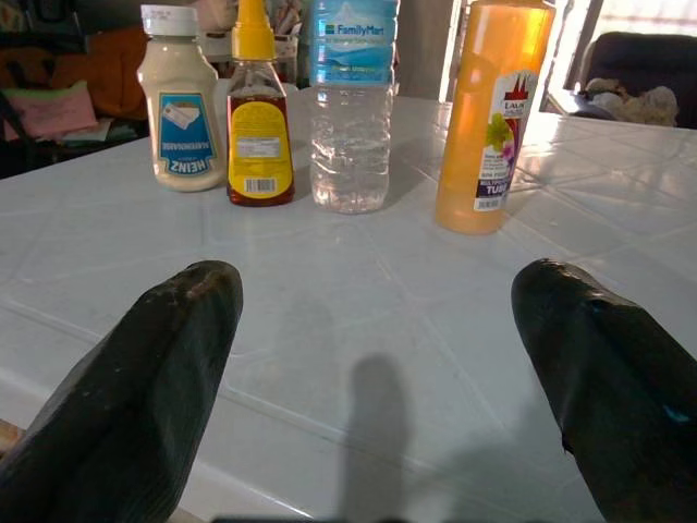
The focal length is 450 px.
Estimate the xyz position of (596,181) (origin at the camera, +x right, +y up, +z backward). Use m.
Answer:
(0.252, 0.084, -0.460)

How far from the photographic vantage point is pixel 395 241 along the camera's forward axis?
0.318 m

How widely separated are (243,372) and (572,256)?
23.8 cm

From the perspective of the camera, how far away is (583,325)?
0.074m

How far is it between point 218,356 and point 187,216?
274 millimetres

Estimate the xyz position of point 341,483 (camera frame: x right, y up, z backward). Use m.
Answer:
(-0.004, -0.078, -0.155)

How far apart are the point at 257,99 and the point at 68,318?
7.55 inches

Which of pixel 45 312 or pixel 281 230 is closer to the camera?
pixel 45 312

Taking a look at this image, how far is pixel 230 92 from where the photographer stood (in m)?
0.322

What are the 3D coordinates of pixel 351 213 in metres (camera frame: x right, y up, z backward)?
(-0.002, 0.038, -0.352)

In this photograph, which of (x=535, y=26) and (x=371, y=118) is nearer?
(x=535, y=26)

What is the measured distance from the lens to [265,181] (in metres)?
0.346

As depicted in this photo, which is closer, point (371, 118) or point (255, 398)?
point (255, 398)

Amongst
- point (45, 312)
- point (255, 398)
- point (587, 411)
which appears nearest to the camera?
point (587, 411)

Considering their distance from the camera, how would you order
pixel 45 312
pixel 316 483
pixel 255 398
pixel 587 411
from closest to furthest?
pixel 587 411
pixel 316 483
pixel 255 398
pixel 45 312

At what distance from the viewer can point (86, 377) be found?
5.9 centimetres

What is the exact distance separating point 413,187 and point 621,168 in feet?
0.891

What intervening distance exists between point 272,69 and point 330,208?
11.1cm

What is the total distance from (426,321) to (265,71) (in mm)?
215

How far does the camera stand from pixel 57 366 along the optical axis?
0.642 ft

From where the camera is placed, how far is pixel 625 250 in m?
0.326

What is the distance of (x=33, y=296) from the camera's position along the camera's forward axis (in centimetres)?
23.9

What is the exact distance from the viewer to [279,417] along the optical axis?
0.582 feet
